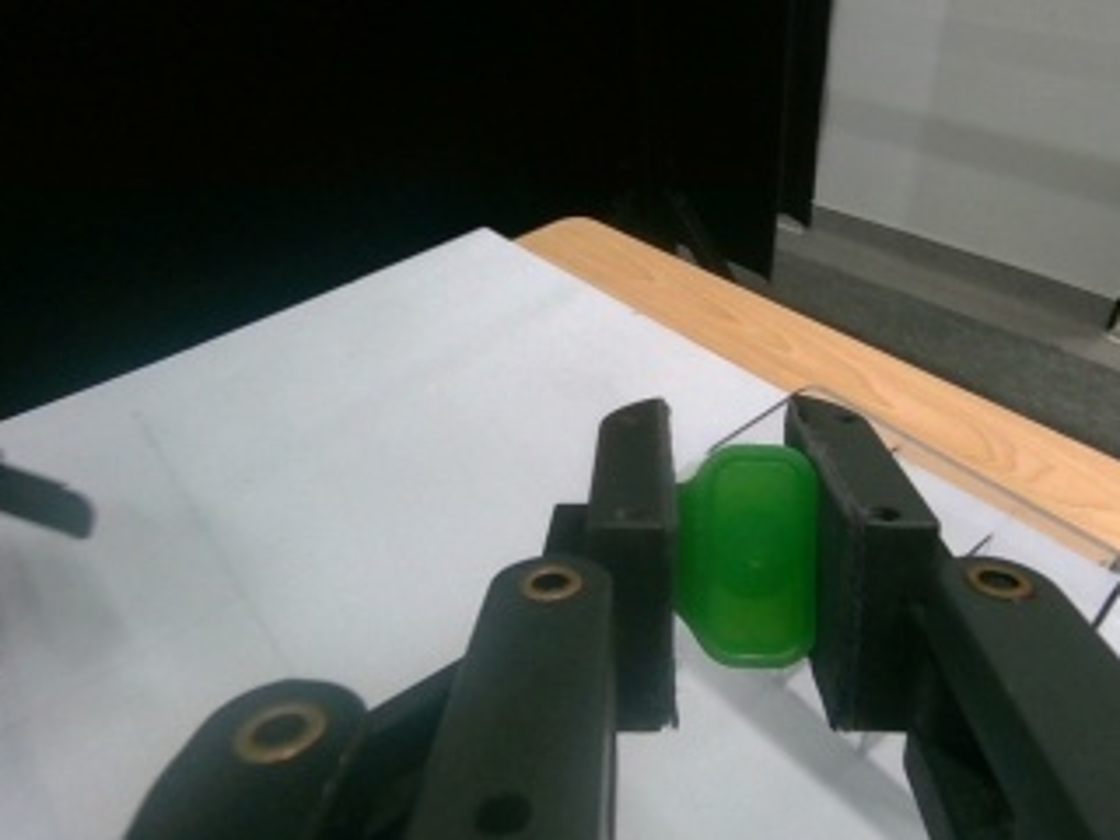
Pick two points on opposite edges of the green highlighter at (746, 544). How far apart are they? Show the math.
Real size: about 2.5 cm
Edges: (743, 667), (750, 446)
Size in the image = sqrt((750 - 743)^2 + (667 - 446)^2) = 221 px
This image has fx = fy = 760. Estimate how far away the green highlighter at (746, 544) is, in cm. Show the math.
Distance from the camera = focal length * real size / size in the image = 760 * 2.5 / 221 = 8.6 cm
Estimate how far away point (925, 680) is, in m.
0.073
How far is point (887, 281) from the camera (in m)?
1.823
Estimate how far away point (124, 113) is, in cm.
78.2
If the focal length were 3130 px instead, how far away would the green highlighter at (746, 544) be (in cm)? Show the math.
Distance from the camera = focal length * real size / size in the image = 3130 * 2.5 / 221 = 35.4 cm
